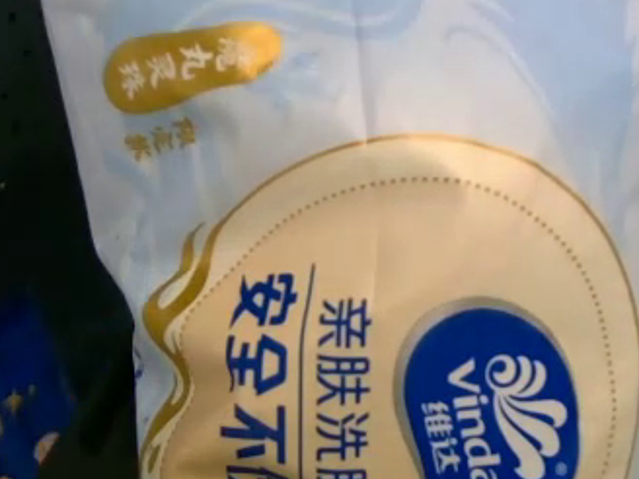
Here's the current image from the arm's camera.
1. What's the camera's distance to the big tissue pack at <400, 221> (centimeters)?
Approximately 7.2 centimeters.
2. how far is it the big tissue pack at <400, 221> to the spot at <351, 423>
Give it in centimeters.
Approximately 2.4 centimeters.
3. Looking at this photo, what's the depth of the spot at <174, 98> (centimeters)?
Approximately 7.5 centimeters.
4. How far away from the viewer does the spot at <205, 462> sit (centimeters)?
Approximately 7.6 centimeters.
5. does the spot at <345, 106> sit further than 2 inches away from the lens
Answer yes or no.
Yes.
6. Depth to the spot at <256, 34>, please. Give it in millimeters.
Approximately 72 millimeters.
